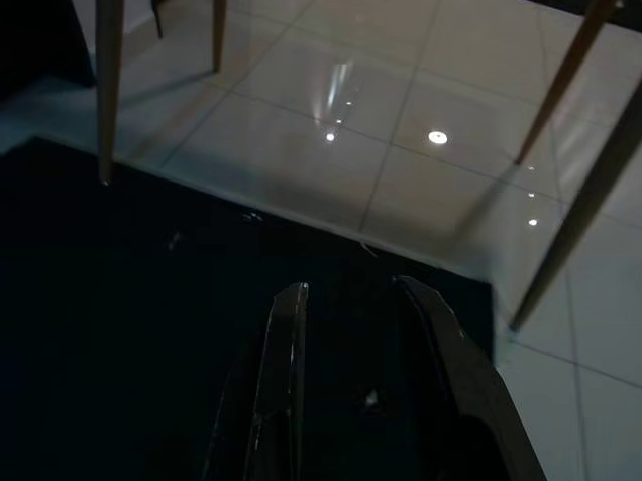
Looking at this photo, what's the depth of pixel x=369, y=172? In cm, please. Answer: around 119.6 centimetres
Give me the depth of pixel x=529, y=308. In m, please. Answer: around 0.897 metres
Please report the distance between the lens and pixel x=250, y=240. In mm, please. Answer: around 982 millimetres
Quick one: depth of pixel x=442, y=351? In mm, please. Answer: around 75 millimetres
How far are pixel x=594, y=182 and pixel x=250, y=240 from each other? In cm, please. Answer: around 70.5 centimetres
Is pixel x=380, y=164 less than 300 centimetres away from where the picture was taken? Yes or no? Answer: yes
